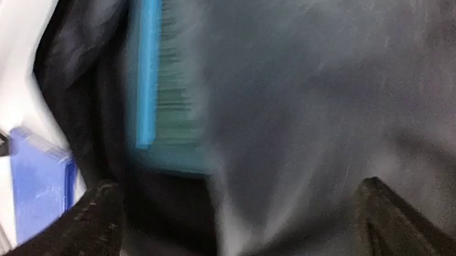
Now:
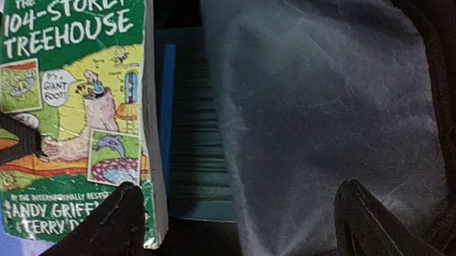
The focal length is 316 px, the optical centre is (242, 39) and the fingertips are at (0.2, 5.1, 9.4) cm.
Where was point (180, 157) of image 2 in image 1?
[165, 94]
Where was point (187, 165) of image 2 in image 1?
[170, 104]
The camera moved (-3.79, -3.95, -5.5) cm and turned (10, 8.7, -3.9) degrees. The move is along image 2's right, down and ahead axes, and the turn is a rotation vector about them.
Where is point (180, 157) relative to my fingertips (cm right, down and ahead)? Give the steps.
In image 1: (165, 94)
Lens distortion: small
Without the rotation = (165, 94) rotated by (-10, -8.7, 3.9) degrees = (101, 150)
Shift in x = 101 - 180 = -79 px
Pixels from centre = 101 - 242 = -141 px
Depth = (focal length * move right - pixels from centre * move ahead) / shift = (316 * (-3.79) - (-141) * (-5.5)) / (-79) = (-1197.64 - 775.5) / (-79) = -1973.14 / (-79) = 25.0 cm
Right of the camera ≈ -5.2 cm
Down from the camera ≈ 10.0 cm
Offset = (right, down, depth) - fingertips = (-5.2, 10.0, 25.0) - (0.2, 5.1, 9.4) = (-5.4, 4.9, 15.6) cm
Between the fingers? no
